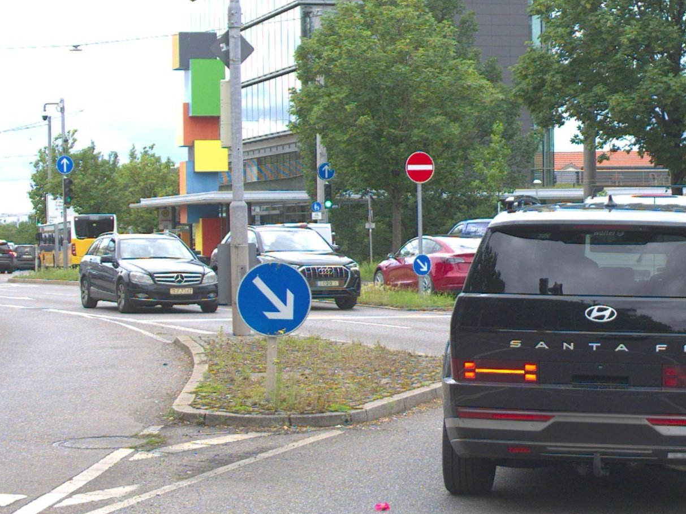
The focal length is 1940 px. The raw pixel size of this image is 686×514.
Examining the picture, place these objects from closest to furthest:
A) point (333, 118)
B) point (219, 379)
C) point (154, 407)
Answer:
point (154, 407) → point (219, 379) → point (333, 118)

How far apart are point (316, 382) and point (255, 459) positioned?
501 centimetres

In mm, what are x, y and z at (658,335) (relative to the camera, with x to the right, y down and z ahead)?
(1577, 390, 9674)

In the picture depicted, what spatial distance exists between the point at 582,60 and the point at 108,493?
108 ft

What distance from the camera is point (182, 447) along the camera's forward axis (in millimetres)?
14570

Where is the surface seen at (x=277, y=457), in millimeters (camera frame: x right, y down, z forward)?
(-465, 1415, 13733)

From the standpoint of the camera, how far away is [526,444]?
32.4 ft

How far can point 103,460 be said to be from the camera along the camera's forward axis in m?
13.6

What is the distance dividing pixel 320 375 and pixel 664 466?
982 cm

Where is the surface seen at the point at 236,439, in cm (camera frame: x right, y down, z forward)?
(-81, 137, 1474)

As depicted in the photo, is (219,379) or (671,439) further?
(219,379)

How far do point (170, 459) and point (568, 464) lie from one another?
4402mm

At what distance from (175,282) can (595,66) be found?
13.9 m

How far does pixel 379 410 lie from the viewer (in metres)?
15.8

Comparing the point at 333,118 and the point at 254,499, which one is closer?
the point at 254,499

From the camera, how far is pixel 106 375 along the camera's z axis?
20825 millimetres

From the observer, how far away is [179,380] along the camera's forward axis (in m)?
20.1

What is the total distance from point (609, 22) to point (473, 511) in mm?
33730

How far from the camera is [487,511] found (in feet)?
34.9

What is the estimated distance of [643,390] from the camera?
9689mm

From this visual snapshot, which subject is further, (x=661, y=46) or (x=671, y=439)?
(x=661, y=46)

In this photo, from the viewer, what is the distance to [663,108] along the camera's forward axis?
140 ft

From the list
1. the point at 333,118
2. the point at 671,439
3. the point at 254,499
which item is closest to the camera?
the point at 671,439
